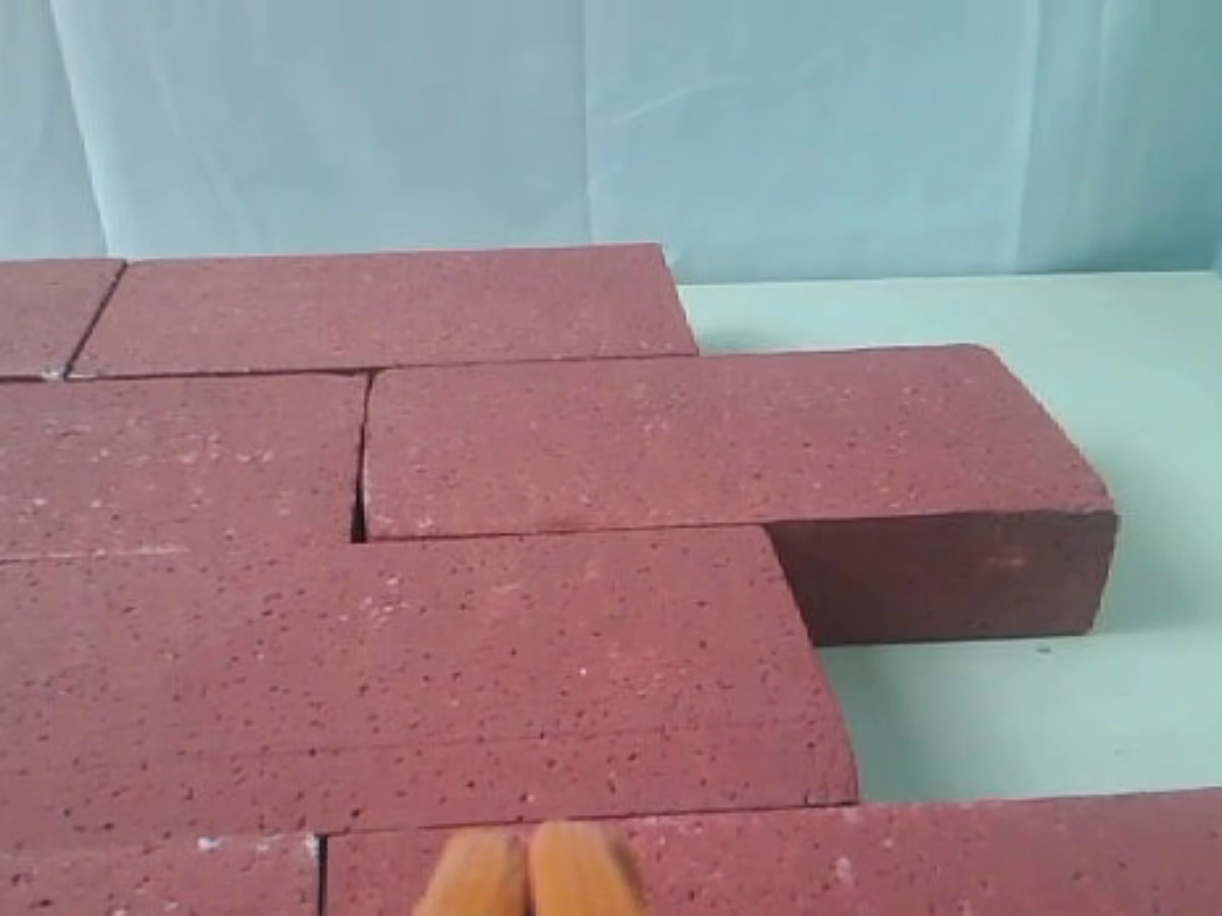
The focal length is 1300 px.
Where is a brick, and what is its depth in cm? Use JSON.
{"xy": [922, 494], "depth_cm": 40.4}
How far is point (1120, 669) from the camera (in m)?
0.41
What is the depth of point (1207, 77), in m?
0.63
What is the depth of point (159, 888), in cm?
27.7
